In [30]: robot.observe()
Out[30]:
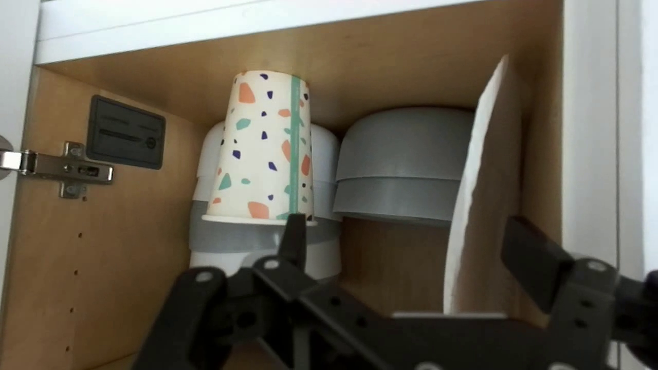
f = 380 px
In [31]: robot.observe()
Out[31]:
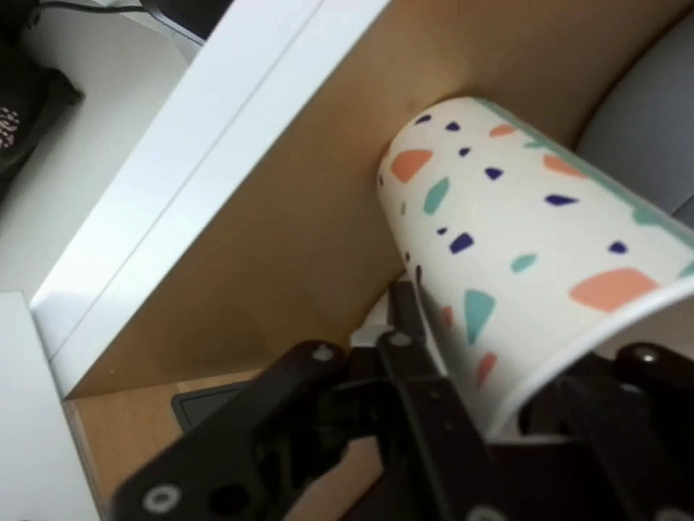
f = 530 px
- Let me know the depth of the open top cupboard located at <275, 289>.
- About 0.241 m
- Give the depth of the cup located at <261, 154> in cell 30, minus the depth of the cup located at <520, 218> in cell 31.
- 0.128 m
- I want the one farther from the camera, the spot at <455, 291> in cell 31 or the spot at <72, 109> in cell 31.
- The spot at <72, 109> in cell 31
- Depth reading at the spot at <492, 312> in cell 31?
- About 0.127 m
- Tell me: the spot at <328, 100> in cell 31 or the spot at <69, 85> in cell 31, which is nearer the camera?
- The spot at <328, 100> in cell 31
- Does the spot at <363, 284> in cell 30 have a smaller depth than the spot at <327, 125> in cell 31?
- Nope
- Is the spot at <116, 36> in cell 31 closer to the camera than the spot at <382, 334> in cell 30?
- Nope
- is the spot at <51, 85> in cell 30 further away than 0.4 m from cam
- Nope
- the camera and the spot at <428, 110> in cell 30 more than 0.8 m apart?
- Nope
